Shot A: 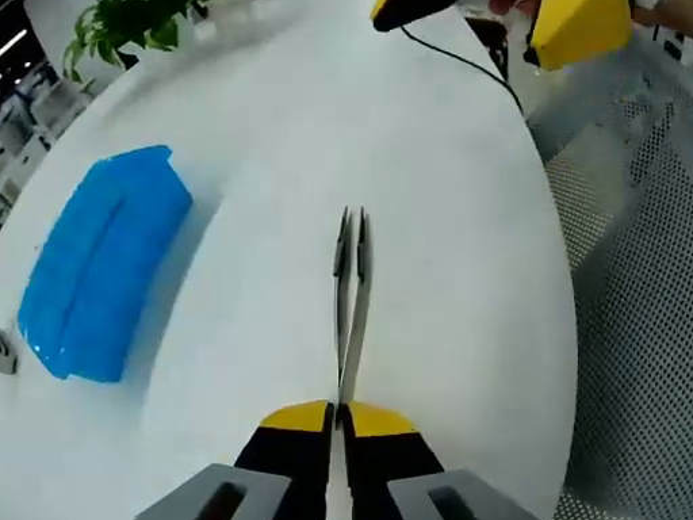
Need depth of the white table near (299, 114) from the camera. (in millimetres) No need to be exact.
235
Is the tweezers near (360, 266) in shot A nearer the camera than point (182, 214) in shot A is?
yes
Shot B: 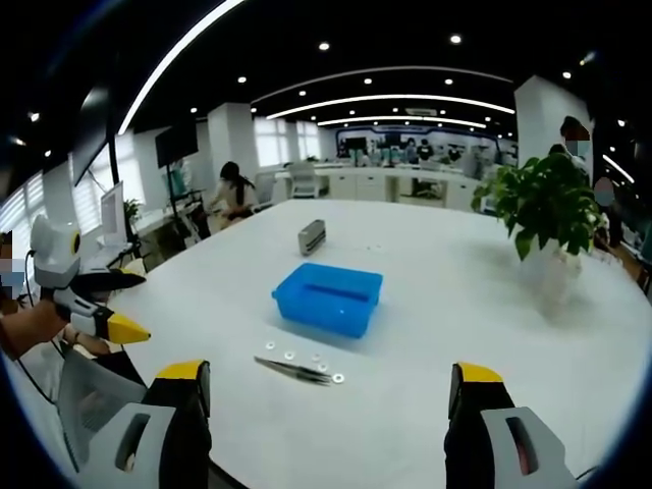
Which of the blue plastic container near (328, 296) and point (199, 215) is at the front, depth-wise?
blue plastic container near (328, 296)
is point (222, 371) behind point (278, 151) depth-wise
no
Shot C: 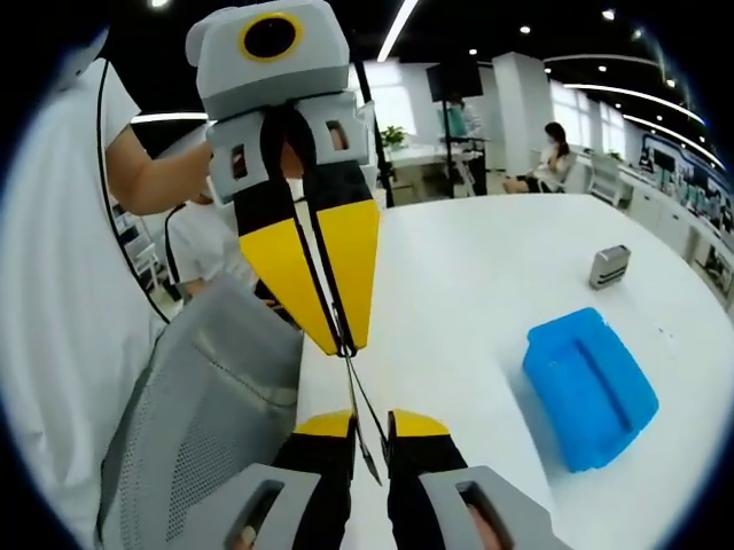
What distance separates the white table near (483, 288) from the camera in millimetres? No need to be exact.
358
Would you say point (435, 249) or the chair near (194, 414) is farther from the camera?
point (435, 249)
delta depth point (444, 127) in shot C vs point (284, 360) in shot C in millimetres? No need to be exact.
1177
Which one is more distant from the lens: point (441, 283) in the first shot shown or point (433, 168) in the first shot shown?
point (433, 168) in the first shot shown
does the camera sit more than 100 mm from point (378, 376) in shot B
yes
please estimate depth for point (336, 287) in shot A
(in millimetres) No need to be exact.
147
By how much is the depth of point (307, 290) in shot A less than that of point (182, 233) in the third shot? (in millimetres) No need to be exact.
483
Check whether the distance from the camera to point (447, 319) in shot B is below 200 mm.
no
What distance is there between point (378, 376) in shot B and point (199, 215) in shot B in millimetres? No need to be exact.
2788
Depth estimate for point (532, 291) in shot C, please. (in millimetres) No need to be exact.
328
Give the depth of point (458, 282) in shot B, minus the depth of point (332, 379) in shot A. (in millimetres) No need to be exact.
290
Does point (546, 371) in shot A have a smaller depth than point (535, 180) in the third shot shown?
yes
